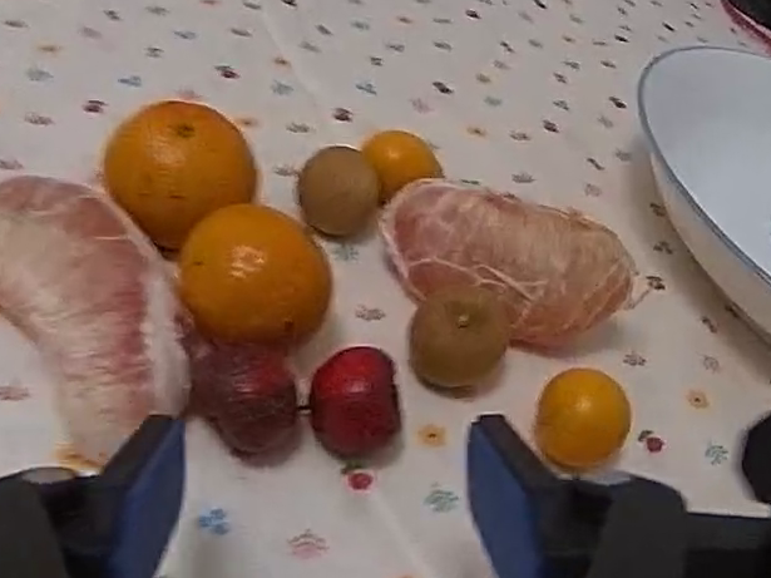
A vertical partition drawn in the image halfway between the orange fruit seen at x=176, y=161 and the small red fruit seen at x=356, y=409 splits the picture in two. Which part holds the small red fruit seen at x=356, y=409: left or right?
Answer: Right.
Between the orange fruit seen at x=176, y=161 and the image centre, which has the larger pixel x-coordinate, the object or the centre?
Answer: The centre.
